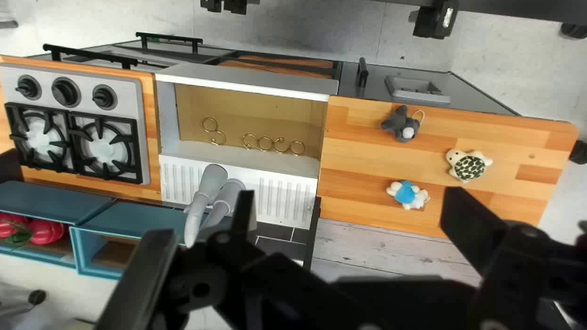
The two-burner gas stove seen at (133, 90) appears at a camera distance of 66.4 centimeters.
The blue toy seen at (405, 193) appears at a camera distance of 62.1 centimeters.
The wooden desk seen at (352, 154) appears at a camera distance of 62.9 centimeters.
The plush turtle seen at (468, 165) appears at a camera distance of 58.1 centimeters.
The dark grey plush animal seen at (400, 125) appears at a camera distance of 56.0 centimeters.
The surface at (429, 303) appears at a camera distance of 8.7 centimeters.
